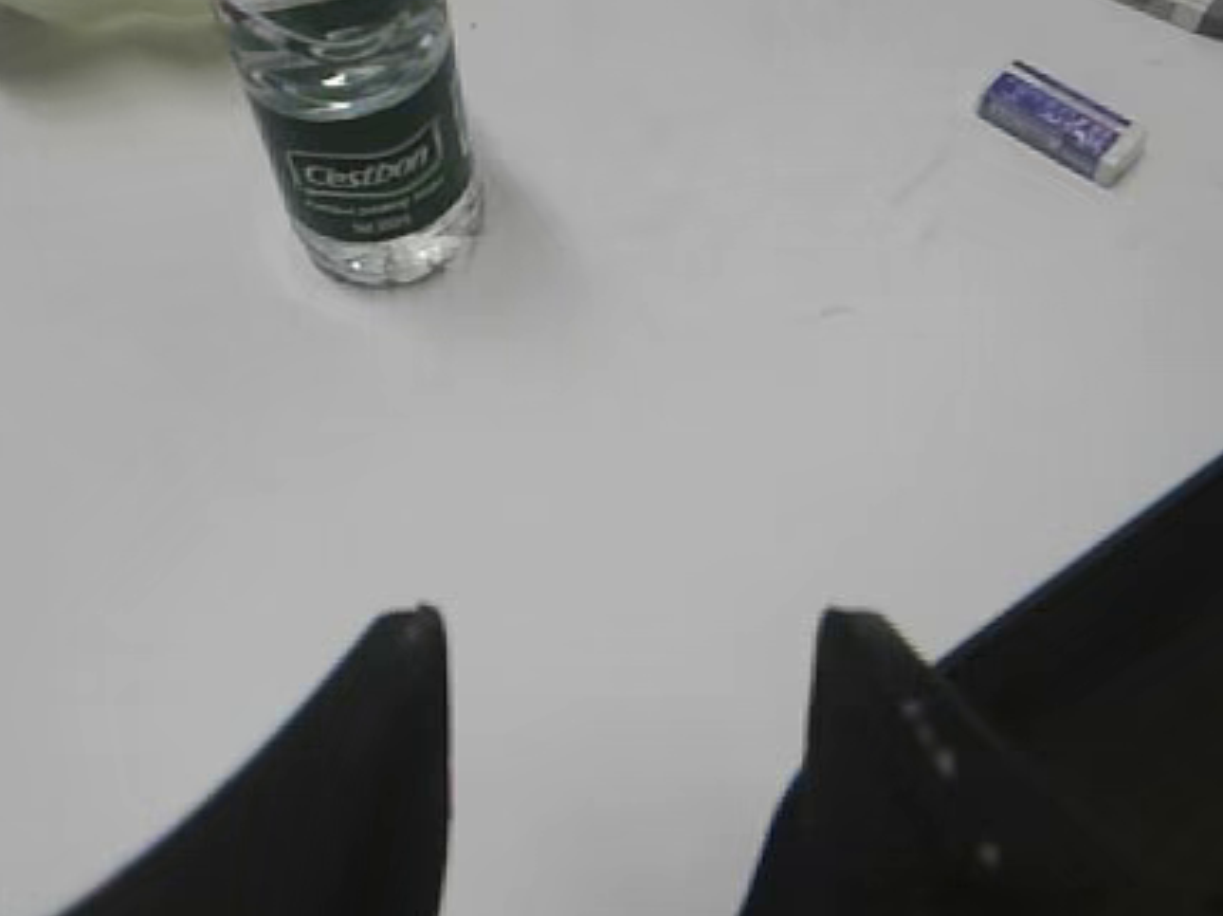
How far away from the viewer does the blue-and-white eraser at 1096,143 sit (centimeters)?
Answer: 43.1 centimeters.
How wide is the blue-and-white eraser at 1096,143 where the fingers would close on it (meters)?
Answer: 0.022 meters.
